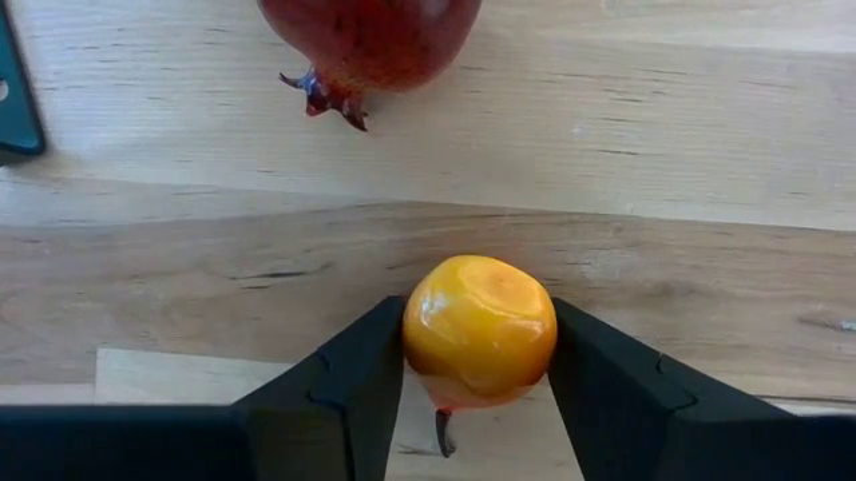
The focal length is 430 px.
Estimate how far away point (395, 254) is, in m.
0.107
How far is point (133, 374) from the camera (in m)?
0.112
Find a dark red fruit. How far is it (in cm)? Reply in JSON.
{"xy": [368, 35], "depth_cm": 7.2}
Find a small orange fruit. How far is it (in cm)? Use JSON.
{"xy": [478, 329], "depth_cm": 7.8}
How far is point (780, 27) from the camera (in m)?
0.100
